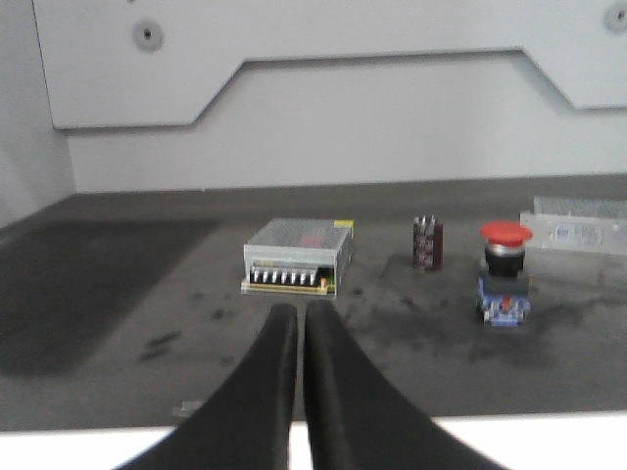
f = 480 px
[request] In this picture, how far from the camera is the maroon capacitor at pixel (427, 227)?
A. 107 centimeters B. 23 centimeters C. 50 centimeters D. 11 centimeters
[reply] C
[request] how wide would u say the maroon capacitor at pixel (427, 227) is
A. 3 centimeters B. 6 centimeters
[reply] A
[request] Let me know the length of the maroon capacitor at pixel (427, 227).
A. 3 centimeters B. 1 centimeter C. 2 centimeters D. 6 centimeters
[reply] D
